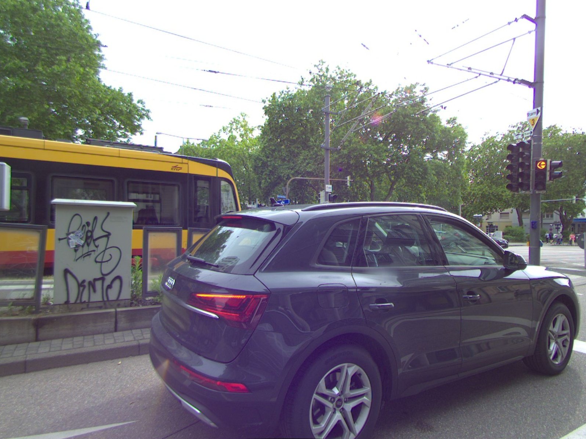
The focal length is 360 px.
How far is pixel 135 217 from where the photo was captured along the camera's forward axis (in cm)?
990

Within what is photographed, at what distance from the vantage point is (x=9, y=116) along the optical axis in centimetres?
2291

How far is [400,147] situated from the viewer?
39550 millimetres

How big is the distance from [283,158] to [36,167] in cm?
4574

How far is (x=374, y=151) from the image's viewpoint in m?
37.0

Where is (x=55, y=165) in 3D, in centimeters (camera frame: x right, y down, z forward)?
(-587, -129, 888)

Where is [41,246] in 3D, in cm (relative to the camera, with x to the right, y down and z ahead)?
(-276, 29, 394)

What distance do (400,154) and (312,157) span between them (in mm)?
10315

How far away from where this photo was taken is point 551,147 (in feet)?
203

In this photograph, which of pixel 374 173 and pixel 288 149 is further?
pixel 288 149

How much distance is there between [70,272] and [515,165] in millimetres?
10839

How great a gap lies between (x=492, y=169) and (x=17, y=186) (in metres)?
79.8

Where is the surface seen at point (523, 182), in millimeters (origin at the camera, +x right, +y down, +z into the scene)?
(6345, -968, 9950)

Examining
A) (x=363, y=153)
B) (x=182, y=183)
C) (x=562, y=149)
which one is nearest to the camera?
(x=182, y=183)

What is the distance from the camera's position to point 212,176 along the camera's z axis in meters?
11.1

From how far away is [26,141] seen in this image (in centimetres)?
859

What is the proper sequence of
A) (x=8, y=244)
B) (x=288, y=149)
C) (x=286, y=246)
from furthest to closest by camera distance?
(x=288, y=149) → (x=8, y=244) → (x=286, y=246)

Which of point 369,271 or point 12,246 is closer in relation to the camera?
point 369,271

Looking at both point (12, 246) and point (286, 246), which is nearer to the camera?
point (286, 246)

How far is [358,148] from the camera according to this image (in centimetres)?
3551

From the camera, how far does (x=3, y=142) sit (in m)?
8.40

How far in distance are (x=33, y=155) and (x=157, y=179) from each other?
2.88 meters

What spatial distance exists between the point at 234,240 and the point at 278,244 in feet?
3.15
